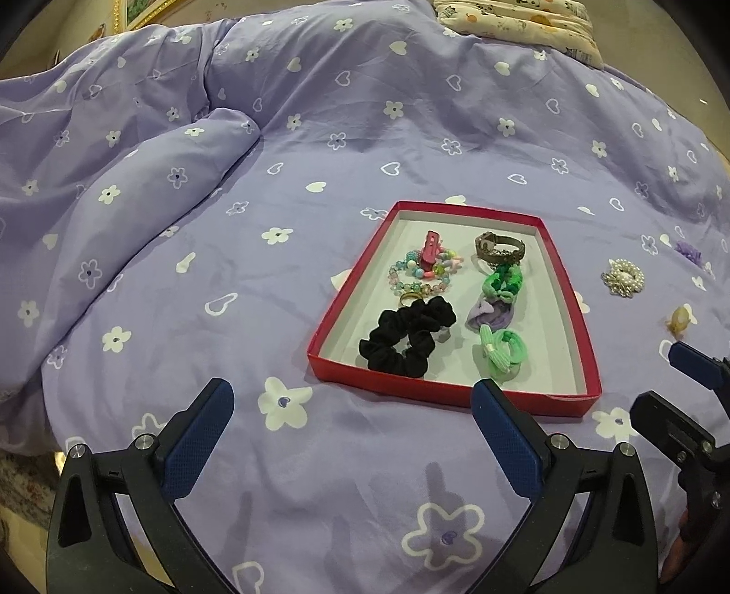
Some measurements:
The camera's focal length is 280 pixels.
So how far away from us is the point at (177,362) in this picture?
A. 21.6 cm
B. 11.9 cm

A

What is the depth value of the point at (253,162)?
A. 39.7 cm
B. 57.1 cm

B

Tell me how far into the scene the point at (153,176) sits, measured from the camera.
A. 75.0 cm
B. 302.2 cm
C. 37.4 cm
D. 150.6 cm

C

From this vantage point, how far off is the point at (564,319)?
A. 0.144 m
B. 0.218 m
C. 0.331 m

B

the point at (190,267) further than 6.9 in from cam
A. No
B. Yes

B

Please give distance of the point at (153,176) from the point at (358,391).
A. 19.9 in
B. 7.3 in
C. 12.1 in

A

